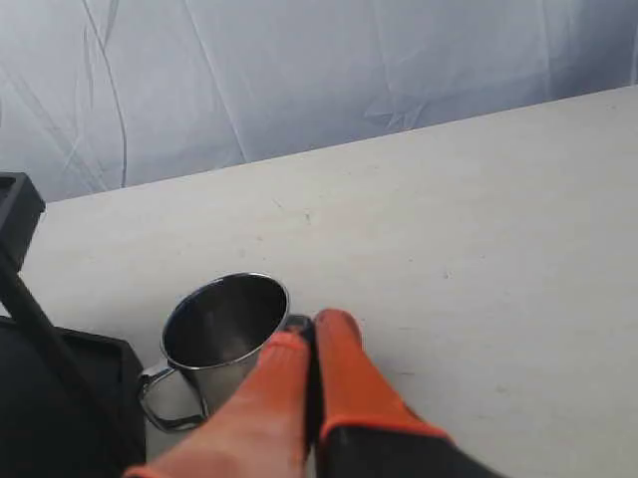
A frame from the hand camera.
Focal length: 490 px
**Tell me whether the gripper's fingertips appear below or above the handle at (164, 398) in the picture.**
Above

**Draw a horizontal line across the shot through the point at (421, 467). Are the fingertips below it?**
No

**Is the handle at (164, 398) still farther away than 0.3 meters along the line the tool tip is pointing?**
No

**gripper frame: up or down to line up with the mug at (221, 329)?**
down

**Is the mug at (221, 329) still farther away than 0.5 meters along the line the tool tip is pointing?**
No

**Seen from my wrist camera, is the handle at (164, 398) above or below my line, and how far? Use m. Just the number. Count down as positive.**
0.191

